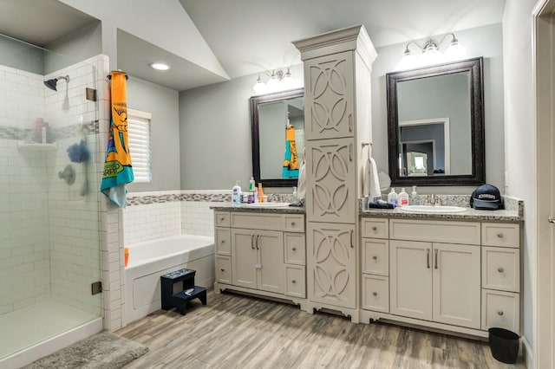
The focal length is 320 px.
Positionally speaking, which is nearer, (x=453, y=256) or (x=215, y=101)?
(x=453, y=256)

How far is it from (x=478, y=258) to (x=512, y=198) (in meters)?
0.52

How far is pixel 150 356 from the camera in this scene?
2.20m

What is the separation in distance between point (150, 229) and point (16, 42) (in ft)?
7.48

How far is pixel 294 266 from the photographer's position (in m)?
2.97

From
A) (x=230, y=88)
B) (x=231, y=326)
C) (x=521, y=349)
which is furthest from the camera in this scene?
(x=230, y=88)

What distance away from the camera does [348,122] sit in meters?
2.63

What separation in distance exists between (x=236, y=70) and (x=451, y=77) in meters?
2.36

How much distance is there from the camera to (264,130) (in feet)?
12.5

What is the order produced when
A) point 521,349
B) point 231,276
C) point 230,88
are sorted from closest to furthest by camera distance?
point 521,349, point 231,276, point 230,88

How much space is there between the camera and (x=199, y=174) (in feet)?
14.0

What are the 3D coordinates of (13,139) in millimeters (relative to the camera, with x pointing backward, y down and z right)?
(-2662, -385, -2230)

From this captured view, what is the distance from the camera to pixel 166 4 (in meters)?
3.05

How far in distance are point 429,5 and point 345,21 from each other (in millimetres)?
708

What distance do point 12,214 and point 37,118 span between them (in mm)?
861

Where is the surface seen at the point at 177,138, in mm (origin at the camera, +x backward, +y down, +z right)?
(-4410, -649, -1401)

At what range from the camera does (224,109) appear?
13.4 feet

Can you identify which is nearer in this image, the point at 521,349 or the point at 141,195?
the point at 521,349

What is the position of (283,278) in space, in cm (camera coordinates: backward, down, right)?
(-303, 90, 5)

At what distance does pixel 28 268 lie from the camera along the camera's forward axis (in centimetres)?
281

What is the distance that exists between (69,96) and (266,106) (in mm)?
1977

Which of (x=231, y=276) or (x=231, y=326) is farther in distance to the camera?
(x=231, y=276)

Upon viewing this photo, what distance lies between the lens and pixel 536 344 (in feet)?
5.76
